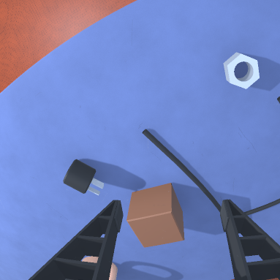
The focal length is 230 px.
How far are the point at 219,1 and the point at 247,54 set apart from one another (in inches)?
2.46

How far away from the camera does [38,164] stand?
0.302m

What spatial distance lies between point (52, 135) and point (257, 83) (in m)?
0.252

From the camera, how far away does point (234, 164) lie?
10.54 inches

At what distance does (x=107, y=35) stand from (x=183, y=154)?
0.161 metres

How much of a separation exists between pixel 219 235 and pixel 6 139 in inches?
14.05

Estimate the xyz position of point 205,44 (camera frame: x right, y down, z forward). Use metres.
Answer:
(0.064, -0.098, 0.211)

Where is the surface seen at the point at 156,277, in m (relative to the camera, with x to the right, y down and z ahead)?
(0.027, 0.276, 0.402)

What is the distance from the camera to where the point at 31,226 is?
37.0 centimetres

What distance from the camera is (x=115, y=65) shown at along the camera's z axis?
232 millimetres

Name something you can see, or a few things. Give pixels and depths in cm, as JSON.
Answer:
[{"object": "cube", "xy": [155, 216], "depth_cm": 24.6}, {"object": "plug", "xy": [82, 177], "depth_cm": 26.2}, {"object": "nut", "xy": [248, 77], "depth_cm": 21.0}]

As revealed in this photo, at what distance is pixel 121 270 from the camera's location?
1.313 ft

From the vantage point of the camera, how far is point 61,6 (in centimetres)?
90.0

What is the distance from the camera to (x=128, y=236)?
348 mm

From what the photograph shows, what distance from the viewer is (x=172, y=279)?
0.402m
